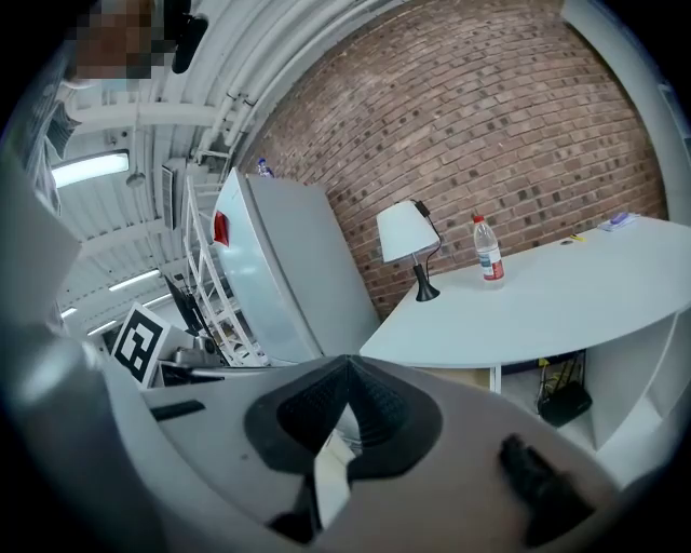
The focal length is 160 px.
Question: Where along the depth axis is pixel (209, 283), counting from the camera?
[A] 306.3cm
[B] 152.5cm
Answer: B

Question: what is distance of pixel (476, 260) to the camera
[A] 20.4cm
[B] 69.7cm
[C] 37.7cm
Answer: B

Question: pixel (341, 165) vs pixel (262, 202), which is further away
[A] pixel (262, 202)
[B] pixel (341, 165)
Answer: B

